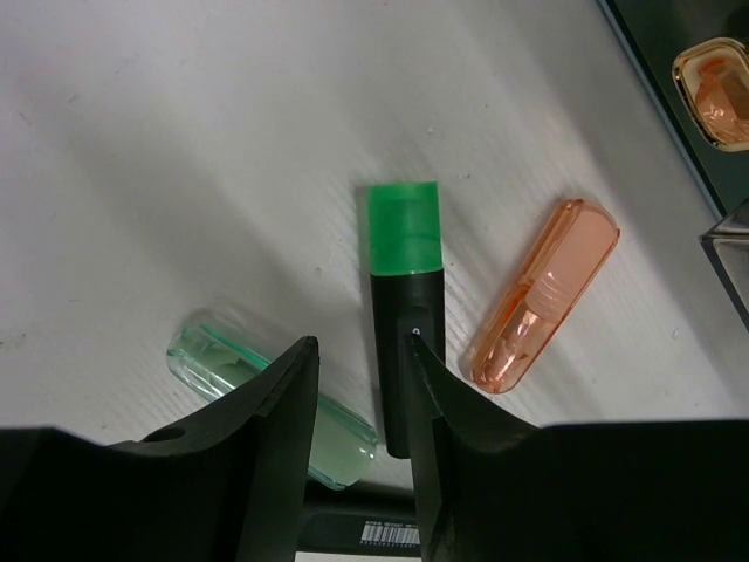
Prompt: In this gripper-camera shot, is the green cap at (x=404, y=210) positioned more than 100 mm from the fingertips, measured point to point? (Y/N)
Response: N

Prompt: For moving the barcode to the green cap at (x=404, y=210), state the direction in the image: up or down.
Response: Up

